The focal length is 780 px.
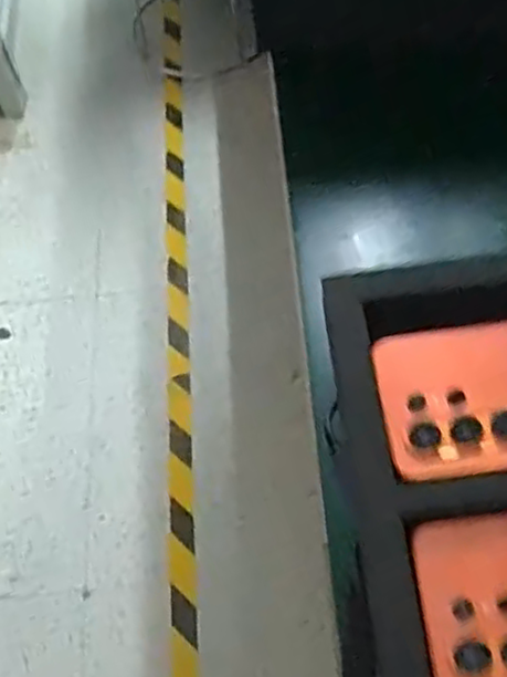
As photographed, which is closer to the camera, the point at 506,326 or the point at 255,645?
the point at 506,326

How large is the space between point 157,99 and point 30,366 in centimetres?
80.0

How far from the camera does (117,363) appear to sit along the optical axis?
1615 millimetres

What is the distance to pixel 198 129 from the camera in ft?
6.085

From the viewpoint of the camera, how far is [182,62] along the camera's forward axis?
1984 mm

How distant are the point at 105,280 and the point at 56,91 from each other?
0.621 meters

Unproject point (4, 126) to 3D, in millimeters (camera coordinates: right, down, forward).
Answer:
(-600, -514, 1901)

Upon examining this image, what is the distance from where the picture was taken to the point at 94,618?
1.372 metres

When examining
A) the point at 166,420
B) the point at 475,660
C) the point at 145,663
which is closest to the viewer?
the point at 475,660

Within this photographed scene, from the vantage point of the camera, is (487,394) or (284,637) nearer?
(487,394)

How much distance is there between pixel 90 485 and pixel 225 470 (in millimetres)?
258

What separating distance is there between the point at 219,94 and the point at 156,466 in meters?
0.973

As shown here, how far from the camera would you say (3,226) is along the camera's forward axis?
1.817m

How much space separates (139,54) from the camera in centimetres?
215.8

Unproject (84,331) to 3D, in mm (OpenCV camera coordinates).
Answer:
(-357, -17, 1663)

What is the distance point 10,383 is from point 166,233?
0.463 metres

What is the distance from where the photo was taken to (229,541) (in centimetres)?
142.2

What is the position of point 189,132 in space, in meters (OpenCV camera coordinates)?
(-0.150, -0.491, 1.845)

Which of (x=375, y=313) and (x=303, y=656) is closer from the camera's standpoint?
(x=375, y=313)

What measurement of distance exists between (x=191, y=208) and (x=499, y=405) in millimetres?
1442

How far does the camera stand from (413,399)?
1.289 feet

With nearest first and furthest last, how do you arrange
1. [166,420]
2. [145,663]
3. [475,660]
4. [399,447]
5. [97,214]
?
[475,660] < [399,447] < [145,663] < [166,420] < [97,214]

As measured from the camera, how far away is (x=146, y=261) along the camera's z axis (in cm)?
172.5
